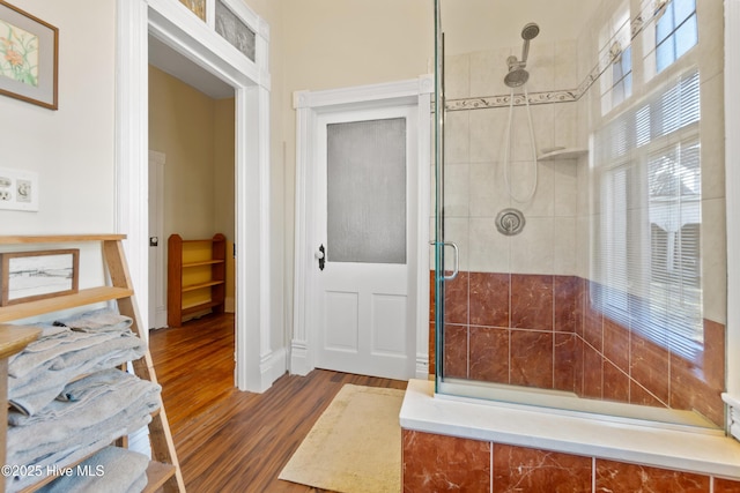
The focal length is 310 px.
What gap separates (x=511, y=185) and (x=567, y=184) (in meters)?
0.30

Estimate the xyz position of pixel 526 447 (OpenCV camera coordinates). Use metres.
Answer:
(0.45, 0.57, 0.89)

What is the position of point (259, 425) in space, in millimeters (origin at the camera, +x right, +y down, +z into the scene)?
(-615, 999, 1747)

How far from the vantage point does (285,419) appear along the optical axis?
1.81 m

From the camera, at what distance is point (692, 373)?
3.40 ft

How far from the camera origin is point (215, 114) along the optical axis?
4.21 meters

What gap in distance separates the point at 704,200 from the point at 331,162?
6.82 feet

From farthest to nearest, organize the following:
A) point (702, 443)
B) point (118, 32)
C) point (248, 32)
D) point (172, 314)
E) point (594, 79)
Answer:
1. point (172, 314)
2. point (248, 32)
3. point (594, 79)
4. point (118, 32)
5. point (702, 443)

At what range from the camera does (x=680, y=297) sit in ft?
3.68

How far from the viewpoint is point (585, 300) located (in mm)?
1775

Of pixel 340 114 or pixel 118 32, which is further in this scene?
pixel 340 114

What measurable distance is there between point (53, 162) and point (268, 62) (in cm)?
161

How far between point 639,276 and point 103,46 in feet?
7.88

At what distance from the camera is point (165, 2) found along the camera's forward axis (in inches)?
57.0

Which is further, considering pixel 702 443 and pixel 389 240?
pixel 389 240

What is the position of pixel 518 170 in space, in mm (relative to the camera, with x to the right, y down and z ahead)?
(909, -467, 1917)

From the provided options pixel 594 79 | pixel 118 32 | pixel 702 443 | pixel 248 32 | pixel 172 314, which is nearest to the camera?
pixel 702 443

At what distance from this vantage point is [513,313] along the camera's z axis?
6.37ft

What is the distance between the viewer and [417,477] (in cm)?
97

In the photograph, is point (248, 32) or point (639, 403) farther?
point (248, 32)

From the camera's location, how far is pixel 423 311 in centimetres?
220

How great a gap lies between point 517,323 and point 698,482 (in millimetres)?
1136

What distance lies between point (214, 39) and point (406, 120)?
1288 mm
